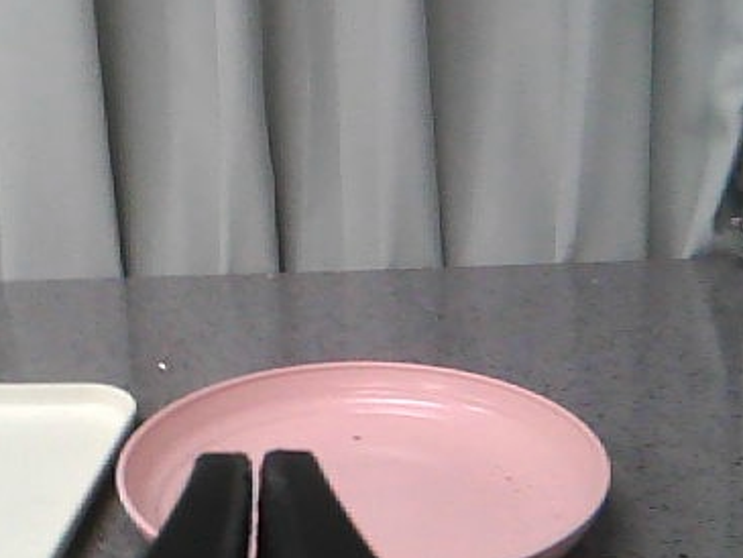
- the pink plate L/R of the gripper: right
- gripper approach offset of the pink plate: 11 inches
